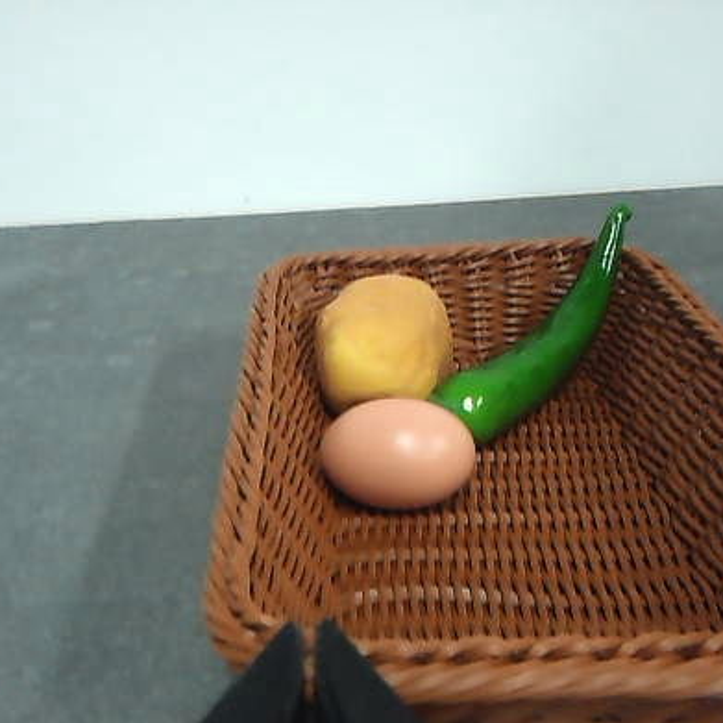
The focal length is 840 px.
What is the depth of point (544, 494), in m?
0.342
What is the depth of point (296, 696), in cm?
10.0
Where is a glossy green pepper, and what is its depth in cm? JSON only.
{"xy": [546, 348], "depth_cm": 38.1}
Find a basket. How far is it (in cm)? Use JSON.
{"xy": [666, 557], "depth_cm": 30.5}
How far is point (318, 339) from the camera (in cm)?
36.8
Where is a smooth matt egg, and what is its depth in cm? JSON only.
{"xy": [400, 453], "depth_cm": 30.9}
